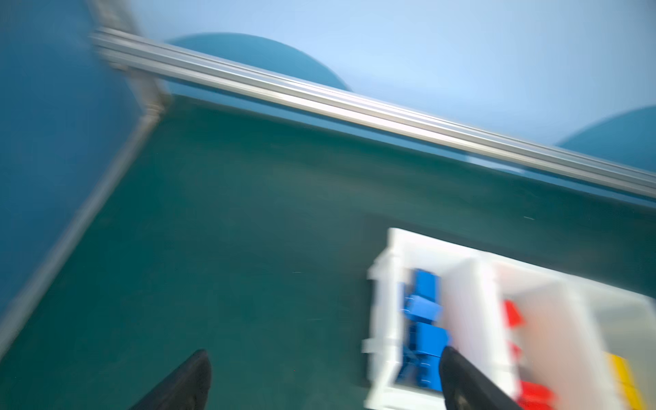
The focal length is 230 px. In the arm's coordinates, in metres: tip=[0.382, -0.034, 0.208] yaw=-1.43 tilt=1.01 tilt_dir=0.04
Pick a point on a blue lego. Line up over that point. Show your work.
Blue lego: at (422, 311)
Spot straight below the gripper: (294, 360)
Error right in the picture ≈ 0.160 m
Error up in the picture ≈ 0.050 m
Picture right, in the arm's axes = (cos(yaw), sin(yaw)) = (cos(-1.43), sin(-1.43)) = (0.140, -0.990)
Picture up, in the arm's axes = (-sin(yaw), cos(yaw)) = (0.990, 0.140)
Move = error right × picture right + error up × picture up = 0.160 × (0.140, -0.990) + 0.050 × (0.990, 0.140) = (0.072, -0.151) m
New position = tip + move = (0.382, -0.034) + (0.072, -0.151) = (0.454, -0.185) m
Length of the move = √(0.072² + (-0.151)²) = 0.167 m
Lined up already (within 0.02 m)? 0.167 ≥ 0.02, so no
